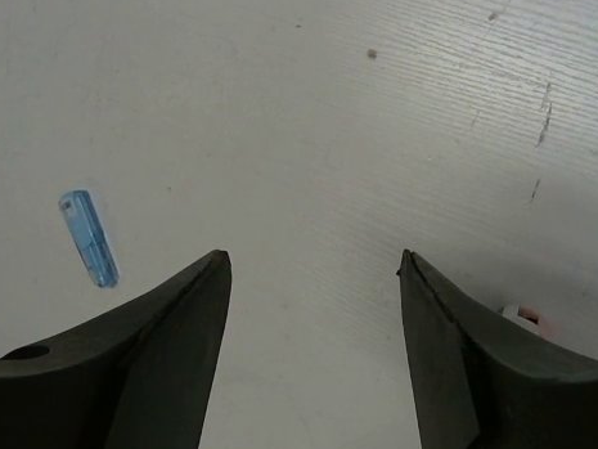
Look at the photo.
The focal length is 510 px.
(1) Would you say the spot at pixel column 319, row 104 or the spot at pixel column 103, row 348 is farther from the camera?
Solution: The spot at pixel column 319, row 104.
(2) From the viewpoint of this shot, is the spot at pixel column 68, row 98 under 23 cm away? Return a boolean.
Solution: False
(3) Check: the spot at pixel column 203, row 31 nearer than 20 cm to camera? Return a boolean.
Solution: False
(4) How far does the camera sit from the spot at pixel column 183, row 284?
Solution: 11.6 cm.
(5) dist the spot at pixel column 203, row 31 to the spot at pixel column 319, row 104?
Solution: 10.7 cm.
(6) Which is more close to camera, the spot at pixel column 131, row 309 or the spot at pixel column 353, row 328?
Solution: The spot at pixel column 131, row 309.
